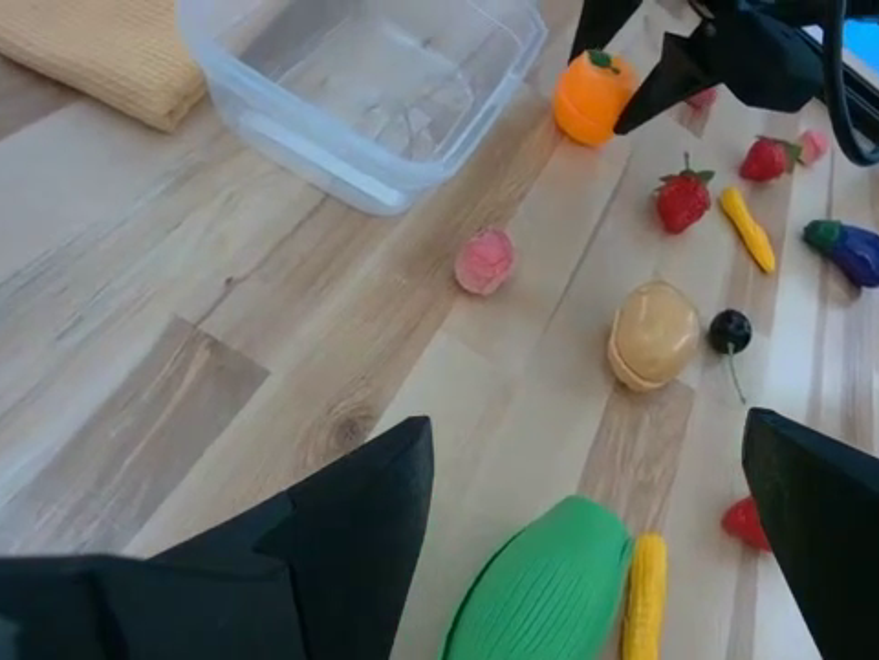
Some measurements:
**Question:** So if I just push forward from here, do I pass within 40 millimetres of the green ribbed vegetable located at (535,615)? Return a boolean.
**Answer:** false

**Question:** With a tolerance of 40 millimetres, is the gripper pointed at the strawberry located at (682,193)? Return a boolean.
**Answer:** false

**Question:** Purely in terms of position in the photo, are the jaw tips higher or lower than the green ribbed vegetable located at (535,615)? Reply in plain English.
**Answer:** The jaw tips are higher in the photo.

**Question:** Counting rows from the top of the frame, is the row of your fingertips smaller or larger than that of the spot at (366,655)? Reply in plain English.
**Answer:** The row number is smaller for the fingertips.

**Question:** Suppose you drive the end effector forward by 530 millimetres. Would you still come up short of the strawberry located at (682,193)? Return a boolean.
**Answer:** false

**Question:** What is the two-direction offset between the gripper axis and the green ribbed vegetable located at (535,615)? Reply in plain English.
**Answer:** You'd move 9 millimetres left and 90 millimetres down.

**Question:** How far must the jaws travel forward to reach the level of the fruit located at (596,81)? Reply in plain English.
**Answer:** Around 289 millimetres to go.

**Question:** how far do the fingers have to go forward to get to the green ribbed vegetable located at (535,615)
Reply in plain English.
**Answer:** 48 millimetres or so.

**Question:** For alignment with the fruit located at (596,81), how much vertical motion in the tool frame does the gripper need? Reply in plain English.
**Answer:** The fruit located at (596,81) is 78 millimetres up.

